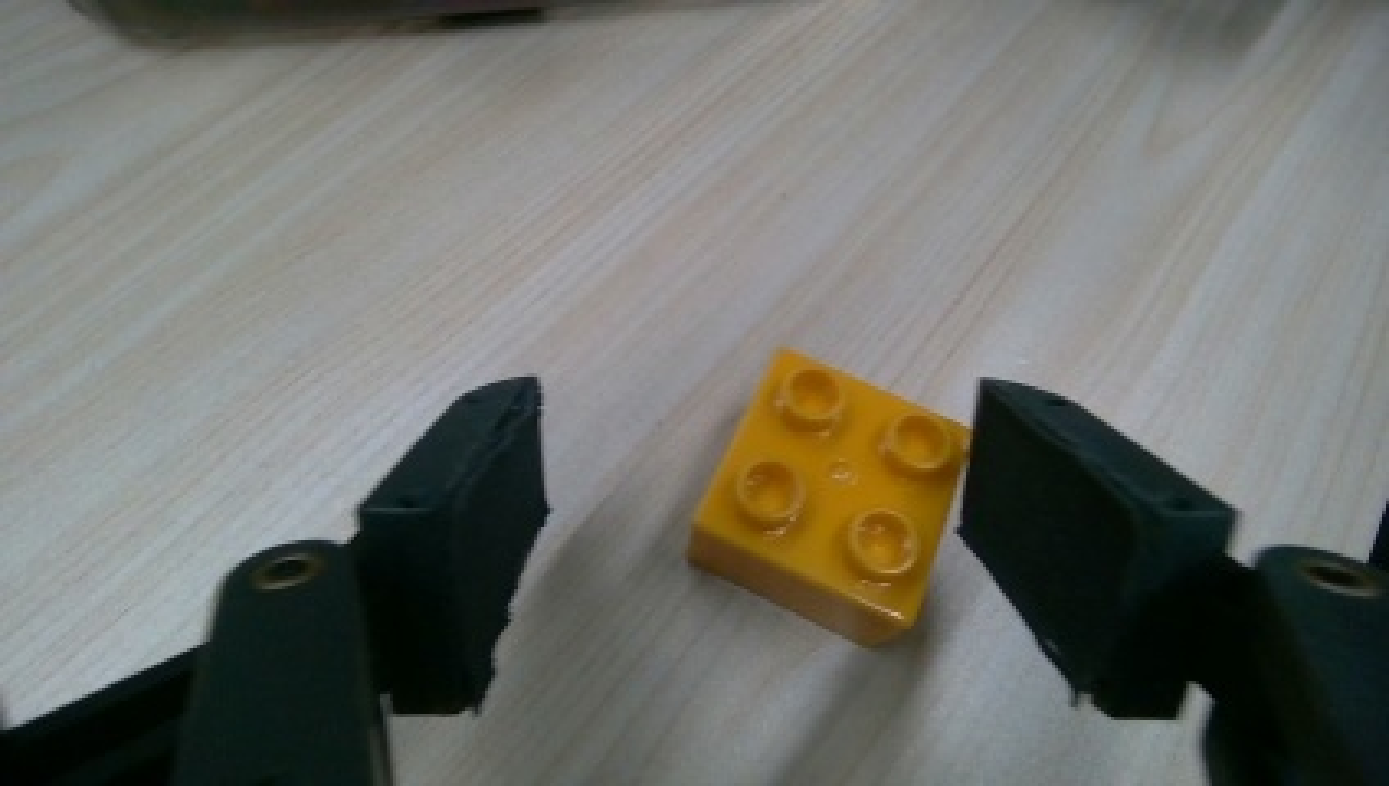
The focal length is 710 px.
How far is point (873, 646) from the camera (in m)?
0.108
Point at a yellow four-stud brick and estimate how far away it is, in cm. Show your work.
Pixel: (830, 489)
Edges: (788, 608), (883, 392)
Size in the image = sqrt((883 - 788)^2 + (608 - 392)^2) = 236 px
Actual size: about 3.6 cm
Depth = focal length * actual size / size in the image = 710 * 3.6 / 236 = 10.8 cm
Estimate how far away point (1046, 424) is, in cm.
7.8
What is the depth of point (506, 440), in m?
0.081
